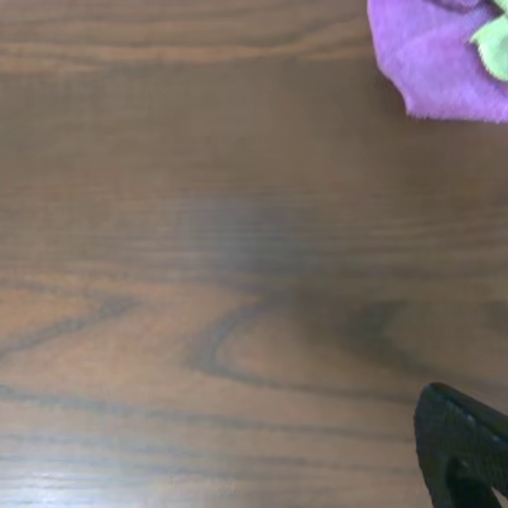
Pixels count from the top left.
The cloth at (x=426, y=55) is on the left or the right of the end effector? Right.
Does the TCP fall short of the cloth at (x=426, y=55) after 200 mm along its heading? Yes or no? Yes.
Based on the wrist camera, what up or down move of the end effector aligns it with the cloth at (x=426, y=55)? A rough figure will do. 65 mm up.
